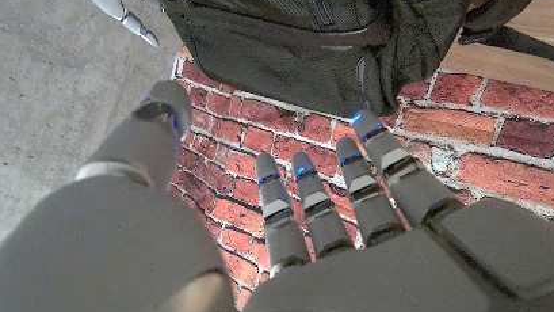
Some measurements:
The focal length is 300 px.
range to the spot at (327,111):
0.39 m
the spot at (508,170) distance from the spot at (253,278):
0.64 m
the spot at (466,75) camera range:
0.58 m
